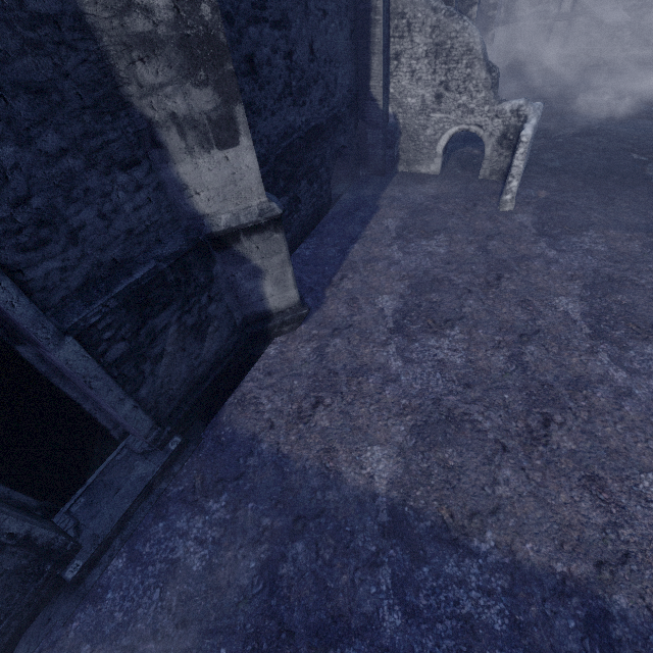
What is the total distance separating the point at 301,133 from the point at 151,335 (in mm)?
5913

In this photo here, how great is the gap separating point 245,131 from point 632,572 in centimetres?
671

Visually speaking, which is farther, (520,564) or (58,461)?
(58,461)

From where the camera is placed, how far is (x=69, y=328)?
3520mm

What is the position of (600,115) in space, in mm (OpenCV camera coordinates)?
(10855, -8349, 12938)

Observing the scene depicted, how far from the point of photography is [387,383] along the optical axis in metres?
5.39

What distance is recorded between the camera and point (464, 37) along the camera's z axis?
8359mm

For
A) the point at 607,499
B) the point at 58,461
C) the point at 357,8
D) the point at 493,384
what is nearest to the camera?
the point at 607,499

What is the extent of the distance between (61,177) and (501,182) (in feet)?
35.5

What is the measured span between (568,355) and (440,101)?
27.0 feet

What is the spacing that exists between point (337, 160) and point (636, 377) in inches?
367

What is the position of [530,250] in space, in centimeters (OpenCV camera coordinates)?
(462, -173, 742)

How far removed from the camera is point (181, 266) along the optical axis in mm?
4523

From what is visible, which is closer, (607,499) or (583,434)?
(607,499)

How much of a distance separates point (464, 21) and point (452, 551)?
1153 cm

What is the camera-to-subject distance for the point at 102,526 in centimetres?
416

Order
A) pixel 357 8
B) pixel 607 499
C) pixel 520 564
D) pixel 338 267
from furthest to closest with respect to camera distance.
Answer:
pixel 357 8
pixel 338 267
pixel 607 499
pixel 520 564

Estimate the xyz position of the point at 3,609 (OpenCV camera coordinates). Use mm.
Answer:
(-3411, 2991, 3449)

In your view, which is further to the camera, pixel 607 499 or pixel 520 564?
pixel 607 499

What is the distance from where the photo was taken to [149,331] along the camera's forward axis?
4309 millimetres

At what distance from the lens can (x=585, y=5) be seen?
56.3 feet

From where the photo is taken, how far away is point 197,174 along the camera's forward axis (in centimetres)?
437

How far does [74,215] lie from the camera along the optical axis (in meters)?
3.46
